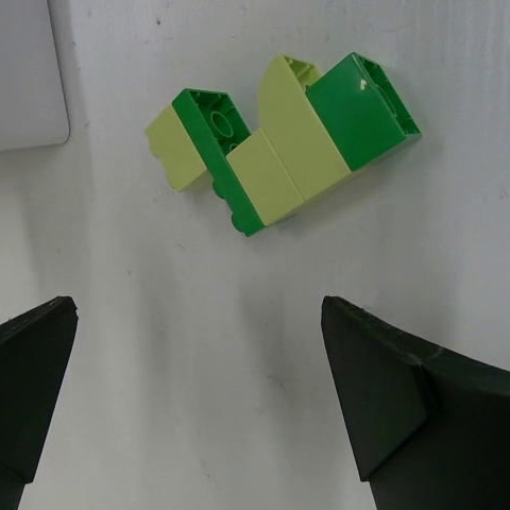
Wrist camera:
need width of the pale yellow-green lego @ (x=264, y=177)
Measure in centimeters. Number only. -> 1.7
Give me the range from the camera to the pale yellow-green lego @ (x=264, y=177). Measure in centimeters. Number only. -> 15.3
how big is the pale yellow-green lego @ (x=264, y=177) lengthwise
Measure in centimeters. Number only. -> 3.1
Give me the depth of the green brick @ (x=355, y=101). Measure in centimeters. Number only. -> 12.9
